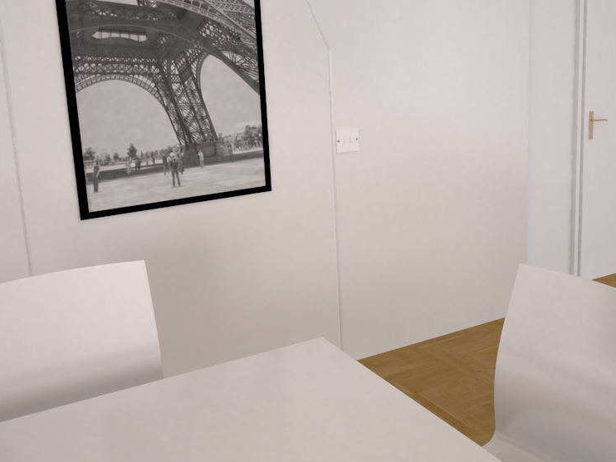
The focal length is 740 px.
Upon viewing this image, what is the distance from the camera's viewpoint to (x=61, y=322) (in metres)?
1.96

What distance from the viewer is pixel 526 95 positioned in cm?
369

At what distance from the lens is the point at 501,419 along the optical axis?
1917mm

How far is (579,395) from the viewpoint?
1.70m

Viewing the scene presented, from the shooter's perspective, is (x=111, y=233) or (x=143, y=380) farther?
(x=111, y=233)

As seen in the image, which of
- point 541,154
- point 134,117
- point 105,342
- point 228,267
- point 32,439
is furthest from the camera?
point 541,154

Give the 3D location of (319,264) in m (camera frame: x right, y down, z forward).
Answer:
(0.05, 0.15, 3.31)

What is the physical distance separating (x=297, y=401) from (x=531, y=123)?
2.78m

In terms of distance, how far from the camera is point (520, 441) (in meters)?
1.89

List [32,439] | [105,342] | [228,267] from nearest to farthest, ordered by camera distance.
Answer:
1. [32,439]
2. [105,342]
3. [228,267]

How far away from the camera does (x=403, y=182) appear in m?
3.44

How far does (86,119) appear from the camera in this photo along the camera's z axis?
2.69 metres

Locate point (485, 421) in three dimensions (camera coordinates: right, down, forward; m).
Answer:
(0.70, 0.75, 2.93)

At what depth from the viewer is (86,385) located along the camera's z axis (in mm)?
1982

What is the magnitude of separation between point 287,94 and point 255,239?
24.8 inches

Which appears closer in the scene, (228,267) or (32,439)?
(32,439)

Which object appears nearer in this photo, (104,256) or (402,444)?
(402,444)

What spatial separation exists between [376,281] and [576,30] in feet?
6.01

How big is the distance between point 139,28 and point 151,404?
1.55 m

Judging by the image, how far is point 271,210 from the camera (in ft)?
10.3

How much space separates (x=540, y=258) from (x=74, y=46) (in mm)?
2807

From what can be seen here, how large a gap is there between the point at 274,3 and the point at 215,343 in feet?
4.71

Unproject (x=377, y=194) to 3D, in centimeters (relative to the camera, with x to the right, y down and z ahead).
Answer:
(32, -17, 338)
